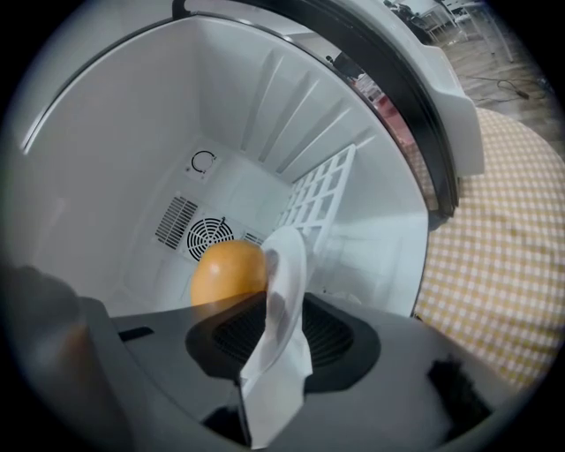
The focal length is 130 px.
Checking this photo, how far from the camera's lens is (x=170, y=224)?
0.177m

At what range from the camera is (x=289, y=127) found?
0.144 meters

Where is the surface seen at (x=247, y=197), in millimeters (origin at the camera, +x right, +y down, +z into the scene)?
(-64, -49, 227)

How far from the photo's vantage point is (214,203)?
206 mm

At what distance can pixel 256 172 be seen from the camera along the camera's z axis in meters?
0.233

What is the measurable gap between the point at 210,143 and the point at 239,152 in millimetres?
57

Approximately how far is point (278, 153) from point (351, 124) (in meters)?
0.115

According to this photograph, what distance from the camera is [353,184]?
0.620 feet

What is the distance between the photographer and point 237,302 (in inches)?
2.95

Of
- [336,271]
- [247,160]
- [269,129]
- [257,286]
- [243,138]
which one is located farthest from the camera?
[336,271]

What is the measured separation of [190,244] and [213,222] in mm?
53

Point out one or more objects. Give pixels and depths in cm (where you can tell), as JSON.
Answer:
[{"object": "orange", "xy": [224, 272], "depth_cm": 9.6}, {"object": "plate", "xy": [285, 291]}, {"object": "checked cloth", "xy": [495, 264]}, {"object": "white wire shelf", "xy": [321, 199]}]

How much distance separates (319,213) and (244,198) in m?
0.143

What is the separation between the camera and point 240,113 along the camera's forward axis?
14.2 cm

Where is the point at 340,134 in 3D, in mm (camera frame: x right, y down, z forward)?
(63, -102, 127)

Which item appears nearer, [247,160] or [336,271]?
[247,160]

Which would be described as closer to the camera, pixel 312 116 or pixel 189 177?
pixel 312 116

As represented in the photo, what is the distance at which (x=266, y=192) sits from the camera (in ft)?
0.789
